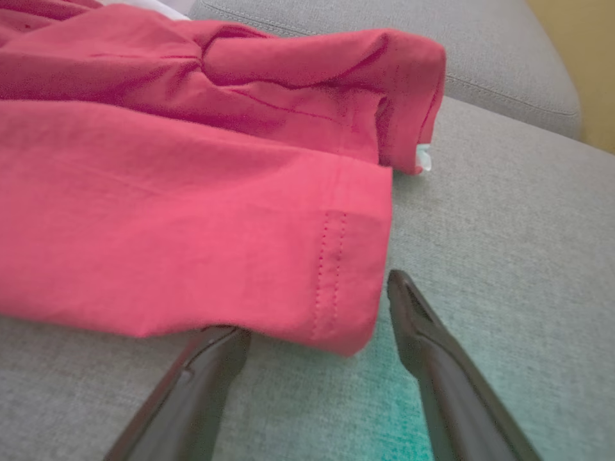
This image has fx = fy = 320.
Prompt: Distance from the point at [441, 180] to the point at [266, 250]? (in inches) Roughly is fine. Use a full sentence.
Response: Between the point at [266, 250] and the point at [441, 180], the distance is 5 inches.

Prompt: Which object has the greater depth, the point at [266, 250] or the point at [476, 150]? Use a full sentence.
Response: Between the point at [476, 150] and the point at [266, 250], the one that lies farther from the camera is the point at [476, 150].

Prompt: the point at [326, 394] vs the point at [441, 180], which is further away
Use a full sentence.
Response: Comparing the point at [326, 394] with the point at [441, 180], the object at greater depth is the point at [441, 180].

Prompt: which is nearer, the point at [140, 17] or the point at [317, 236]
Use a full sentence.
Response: Comparing how far the point at [140, 17] and the point at [317, 236] are from the camera, the nearer is the point at [317, 236].

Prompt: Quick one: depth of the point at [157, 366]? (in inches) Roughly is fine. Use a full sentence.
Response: The camera is separated from the point at [157, 366] by 4 inches.

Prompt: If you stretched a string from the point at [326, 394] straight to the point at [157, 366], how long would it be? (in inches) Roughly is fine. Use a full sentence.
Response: The point at [326, 394] and the point at [157, 366] sit about 2 inches from each other.

